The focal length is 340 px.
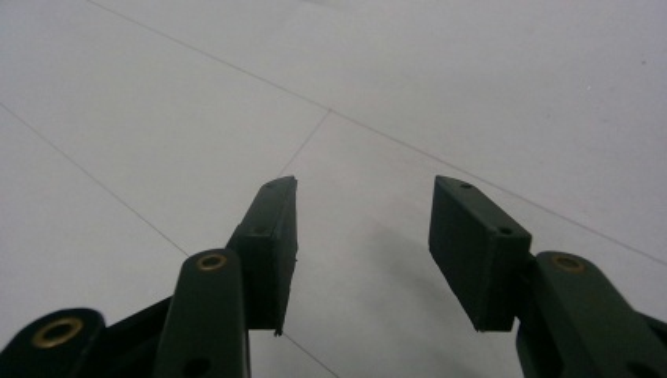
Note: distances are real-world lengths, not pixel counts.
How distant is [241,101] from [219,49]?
1.81 inches

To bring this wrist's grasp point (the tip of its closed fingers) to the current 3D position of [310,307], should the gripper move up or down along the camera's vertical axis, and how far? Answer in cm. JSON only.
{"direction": "down", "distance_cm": 3.7}

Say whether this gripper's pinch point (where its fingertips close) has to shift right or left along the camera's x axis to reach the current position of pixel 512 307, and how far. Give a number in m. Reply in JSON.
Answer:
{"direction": "right", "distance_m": 0.031}

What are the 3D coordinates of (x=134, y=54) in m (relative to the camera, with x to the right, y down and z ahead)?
(-0.124, -0.085, 0.213)

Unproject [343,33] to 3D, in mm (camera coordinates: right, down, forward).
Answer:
(6, -87, 189)

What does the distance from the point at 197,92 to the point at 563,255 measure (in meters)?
0.184

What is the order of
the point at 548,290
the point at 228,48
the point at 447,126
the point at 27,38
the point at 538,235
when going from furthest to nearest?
the point at 27,38
the point at 228,48
the point at 447,126
the point at 538,235
the point at 548,290

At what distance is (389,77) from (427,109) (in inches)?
1.06

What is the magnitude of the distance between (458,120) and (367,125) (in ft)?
0.135

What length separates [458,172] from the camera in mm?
143

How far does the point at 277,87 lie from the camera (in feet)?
0.592

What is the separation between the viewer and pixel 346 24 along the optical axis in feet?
0.630

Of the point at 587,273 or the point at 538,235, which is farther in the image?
the point at 538,235

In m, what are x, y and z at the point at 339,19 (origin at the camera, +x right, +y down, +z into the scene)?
(0.004, -0.097, 0.195)

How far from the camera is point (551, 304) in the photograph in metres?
0.060

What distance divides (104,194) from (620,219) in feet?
0.742

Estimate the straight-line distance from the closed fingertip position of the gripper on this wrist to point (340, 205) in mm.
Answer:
34

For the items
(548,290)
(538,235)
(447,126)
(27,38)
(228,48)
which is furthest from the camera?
(27,38)

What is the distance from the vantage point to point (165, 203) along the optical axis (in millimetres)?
161

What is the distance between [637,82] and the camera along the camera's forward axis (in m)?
0.148

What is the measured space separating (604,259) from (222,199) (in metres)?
0.154

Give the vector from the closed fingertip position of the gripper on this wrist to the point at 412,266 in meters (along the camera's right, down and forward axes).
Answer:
(0.022, 0.021, 0.018)

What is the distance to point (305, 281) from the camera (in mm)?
135

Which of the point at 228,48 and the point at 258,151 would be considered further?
the point at 228,48

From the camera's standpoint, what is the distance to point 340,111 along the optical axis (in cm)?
16.7

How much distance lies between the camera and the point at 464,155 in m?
0.147
